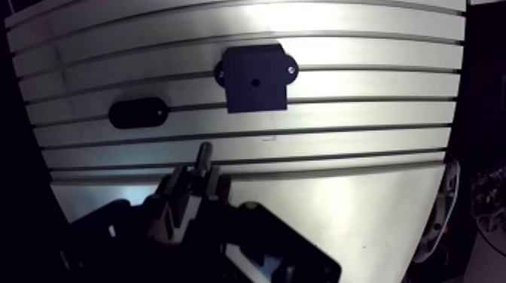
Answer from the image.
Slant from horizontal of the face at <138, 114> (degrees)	24
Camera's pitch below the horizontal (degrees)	63
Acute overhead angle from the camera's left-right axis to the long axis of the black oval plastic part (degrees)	1
